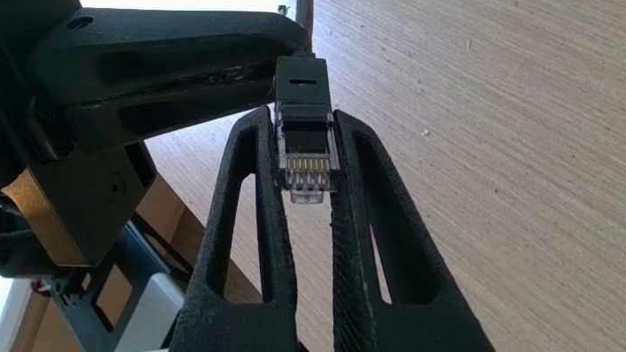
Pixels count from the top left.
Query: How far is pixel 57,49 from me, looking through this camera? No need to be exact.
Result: 5 in from the camera.
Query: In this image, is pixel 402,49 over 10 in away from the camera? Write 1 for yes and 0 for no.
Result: 1
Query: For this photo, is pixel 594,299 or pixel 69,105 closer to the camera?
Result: Pixel 69,105 is nearer.
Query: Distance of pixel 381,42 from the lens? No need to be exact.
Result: About 14 in from the camera.
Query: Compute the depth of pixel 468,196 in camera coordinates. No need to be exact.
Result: The camera is 13 in from pixel 468,196.
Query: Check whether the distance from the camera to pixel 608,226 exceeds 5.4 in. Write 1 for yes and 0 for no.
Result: 1
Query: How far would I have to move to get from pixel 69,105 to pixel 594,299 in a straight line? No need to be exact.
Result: Around 10 in.
